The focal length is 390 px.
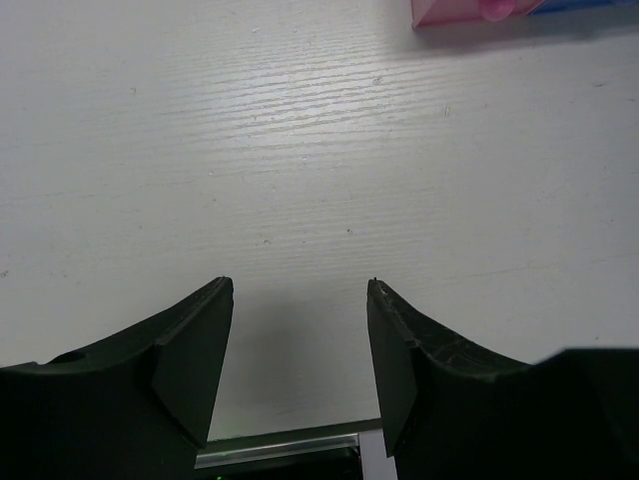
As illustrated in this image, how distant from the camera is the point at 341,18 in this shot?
0.790 ft

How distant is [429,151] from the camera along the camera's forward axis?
253 mm

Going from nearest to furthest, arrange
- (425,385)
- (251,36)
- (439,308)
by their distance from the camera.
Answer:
(425,385)
(251,36)
(439,308)

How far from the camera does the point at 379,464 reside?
0.907 feet

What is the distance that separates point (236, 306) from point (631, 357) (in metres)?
0.242

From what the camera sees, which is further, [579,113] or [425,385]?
[579,113]

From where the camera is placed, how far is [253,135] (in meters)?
0.247

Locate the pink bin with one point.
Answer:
[449, 13]

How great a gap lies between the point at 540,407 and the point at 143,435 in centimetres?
6.8

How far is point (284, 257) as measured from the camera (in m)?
0.258

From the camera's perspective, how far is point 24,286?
253 millimetres

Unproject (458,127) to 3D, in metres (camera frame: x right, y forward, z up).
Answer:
(0.095, 0.252, 0.075)

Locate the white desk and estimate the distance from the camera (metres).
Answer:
[301,150], 0.249 metres

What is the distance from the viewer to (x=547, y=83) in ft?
0.823

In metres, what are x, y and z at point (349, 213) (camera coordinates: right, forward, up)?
(0.025, 0.256, 0.020)

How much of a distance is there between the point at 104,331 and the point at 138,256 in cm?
5.6

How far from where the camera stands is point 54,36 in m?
0.235

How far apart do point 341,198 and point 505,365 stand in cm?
19.1
